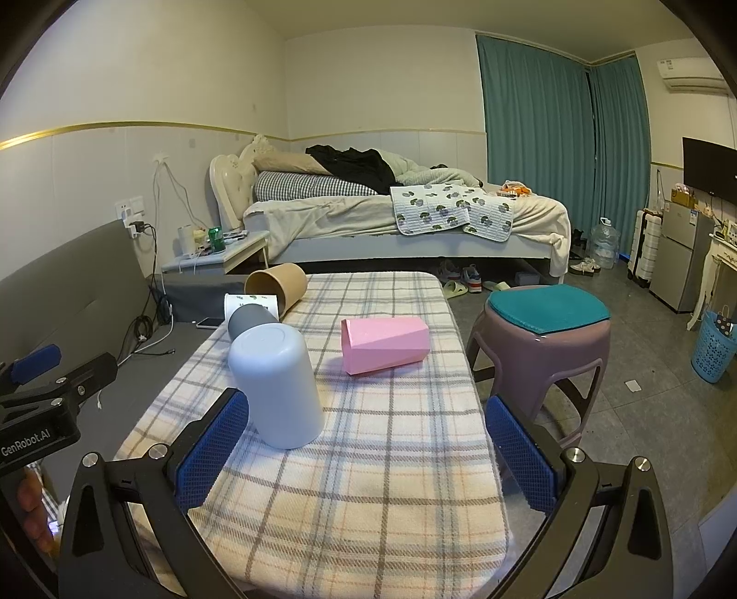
The distance from the camera to the point at (442, 125) is two hundred forty-two centimetres.
The point at (503, 255) sits deeper in the scene than the point at (158, 252), by forty-three centimetres.
The z-distance from the camera to the point at (544, 100) is two hundred nine centimetres.
The point at (547, 123) has a depth from the camera of two hundred twenty-three centimetres.
From where the picture was taken, the point at (229, 209) is about one hundred forty-seven centimetres away.
The point at (289, 292) is at a depth of forty-five centimetres.
Measured in 3D, the distance from the point at (229, 209) to the point at (442, 125) is two hundred twenty-seven centimetres.
The Euclidean distance from the point at (158, 252) to the point at (544, 100) measures three hundred eighty-one centimetres.
